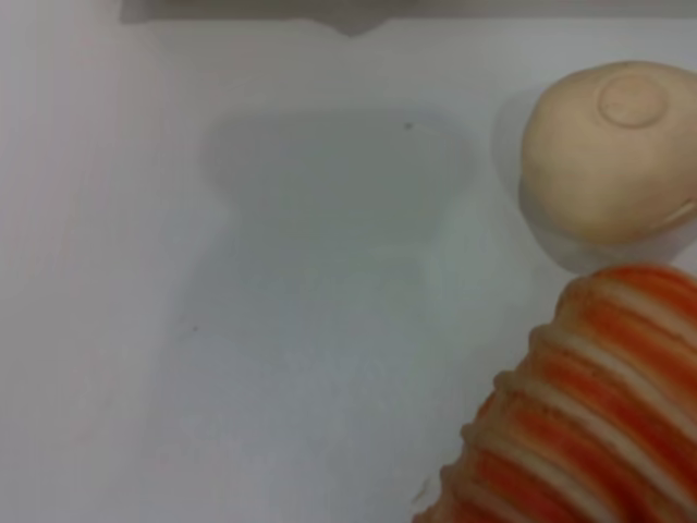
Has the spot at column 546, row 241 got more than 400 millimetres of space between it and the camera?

nope

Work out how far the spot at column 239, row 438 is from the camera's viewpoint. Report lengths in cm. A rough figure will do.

About 21 centimetres from the camera.

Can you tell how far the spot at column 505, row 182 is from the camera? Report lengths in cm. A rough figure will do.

24 centimetres or so.

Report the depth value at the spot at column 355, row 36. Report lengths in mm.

Roughly 268 millimetres from the viewpoint.

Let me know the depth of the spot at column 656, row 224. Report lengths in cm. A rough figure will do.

It's 19 centimetres away.

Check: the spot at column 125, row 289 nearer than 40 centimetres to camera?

yep

